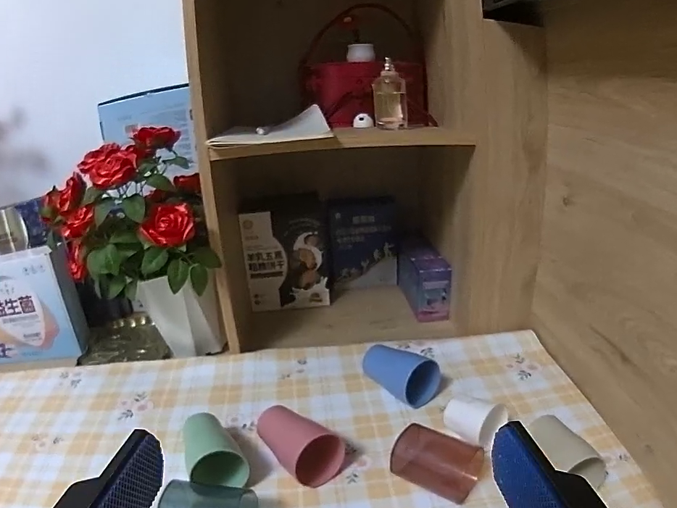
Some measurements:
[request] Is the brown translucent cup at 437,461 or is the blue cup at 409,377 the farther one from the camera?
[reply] The blue cup.
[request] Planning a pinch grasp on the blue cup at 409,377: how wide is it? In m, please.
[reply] 0.065 m.
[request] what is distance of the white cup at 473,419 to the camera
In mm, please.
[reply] 514 mm.
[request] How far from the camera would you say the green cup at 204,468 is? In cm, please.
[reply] 50.1 cm.
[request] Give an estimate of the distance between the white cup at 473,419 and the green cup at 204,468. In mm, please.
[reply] 329 mm.
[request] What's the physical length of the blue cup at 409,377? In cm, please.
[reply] 11.9 cm.
